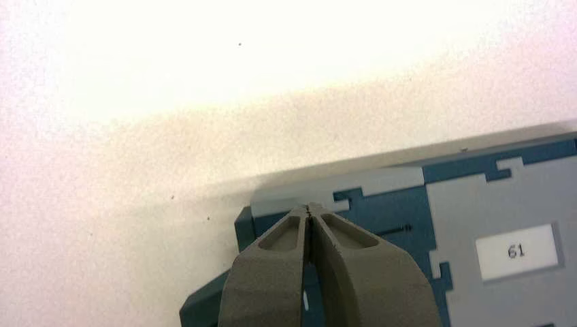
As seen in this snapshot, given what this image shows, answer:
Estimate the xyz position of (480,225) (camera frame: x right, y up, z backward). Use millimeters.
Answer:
(112, -35, -170)

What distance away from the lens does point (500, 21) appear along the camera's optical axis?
10.56 inches

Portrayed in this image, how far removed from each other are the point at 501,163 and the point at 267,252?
160 mm

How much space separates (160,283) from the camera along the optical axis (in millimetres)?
240

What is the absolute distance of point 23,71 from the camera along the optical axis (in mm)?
238

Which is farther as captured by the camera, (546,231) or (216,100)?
(216,100)

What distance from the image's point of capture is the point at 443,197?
16.9 cm

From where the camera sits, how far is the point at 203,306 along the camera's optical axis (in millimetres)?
157

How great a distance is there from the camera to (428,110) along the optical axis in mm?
261

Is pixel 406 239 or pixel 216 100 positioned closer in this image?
pixel 406 239

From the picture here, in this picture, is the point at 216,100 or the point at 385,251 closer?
the point at 385,251

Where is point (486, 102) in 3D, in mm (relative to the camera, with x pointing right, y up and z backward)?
(180, 58, -265)

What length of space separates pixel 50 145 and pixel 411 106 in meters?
0.306

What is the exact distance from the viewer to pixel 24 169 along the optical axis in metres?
0.236

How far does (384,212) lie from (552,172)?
0.107 m

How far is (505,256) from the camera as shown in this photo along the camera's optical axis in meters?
0.171

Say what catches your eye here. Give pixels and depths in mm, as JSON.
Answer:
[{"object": "display", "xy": [518, 251], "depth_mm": 172}]

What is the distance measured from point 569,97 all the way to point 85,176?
1.422 feet
